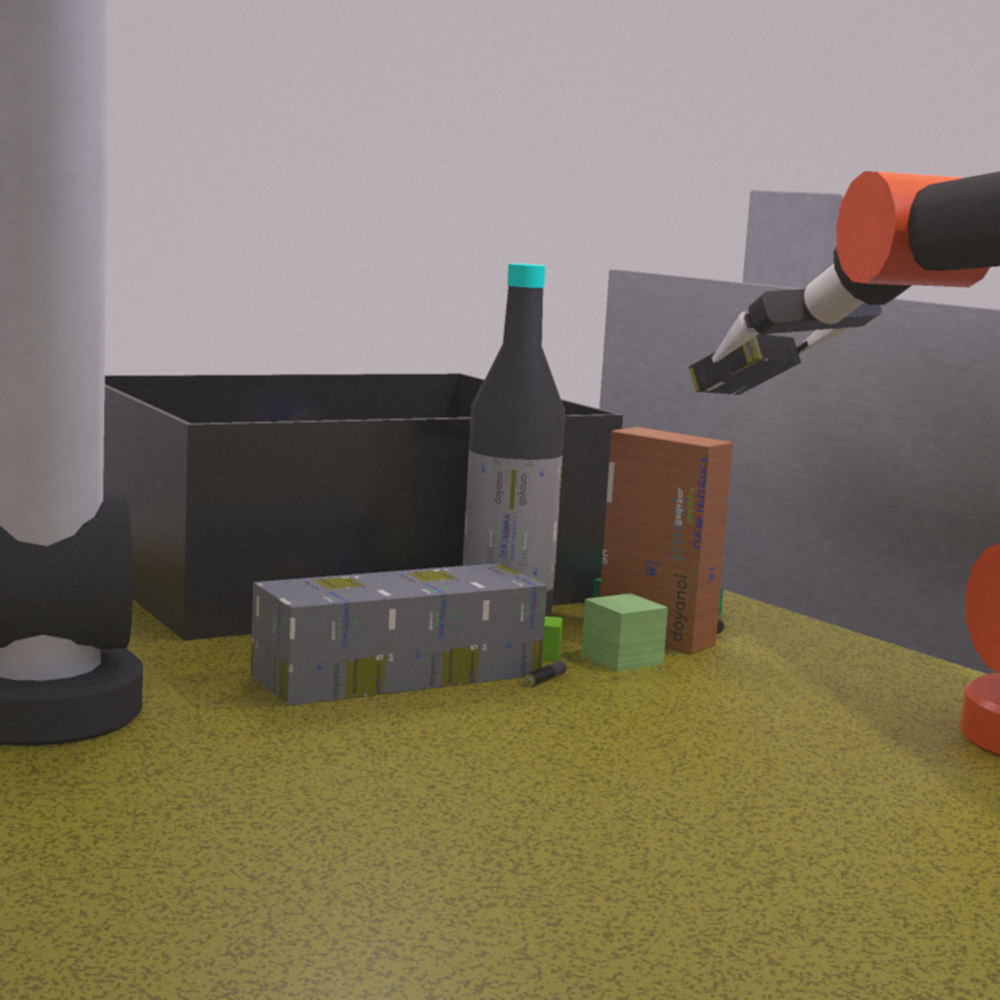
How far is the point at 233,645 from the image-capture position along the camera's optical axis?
3.913ft

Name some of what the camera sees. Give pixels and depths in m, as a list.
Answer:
- block [624,632]: 1.180 m

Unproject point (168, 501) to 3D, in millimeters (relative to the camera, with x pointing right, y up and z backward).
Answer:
(-261, -1, -1213)

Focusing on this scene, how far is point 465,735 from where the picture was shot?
3.355 ft

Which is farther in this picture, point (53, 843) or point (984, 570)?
point (984, 570)

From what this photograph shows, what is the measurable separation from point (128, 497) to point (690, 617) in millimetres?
483

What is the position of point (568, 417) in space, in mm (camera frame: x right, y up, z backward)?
(59, 72, -1337)

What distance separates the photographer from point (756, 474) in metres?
1.764

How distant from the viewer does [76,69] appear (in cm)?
89.2

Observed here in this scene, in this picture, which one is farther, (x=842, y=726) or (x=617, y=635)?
(x=617, y=635)

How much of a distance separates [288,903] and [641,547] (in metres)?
0.562

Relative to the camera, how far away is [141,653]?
115.9cm

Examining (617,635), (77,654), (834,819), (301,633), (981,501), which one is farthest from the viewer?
(981,501)

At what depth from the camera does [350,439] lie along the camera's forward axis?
123.6 centimetres

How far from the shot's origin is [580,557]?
1372 millimetres

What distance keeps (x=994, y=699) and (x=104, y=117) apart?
693 mm

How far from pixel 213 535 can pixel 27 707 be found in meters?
0.272

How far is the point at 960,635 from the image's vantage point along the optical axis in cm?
155.7
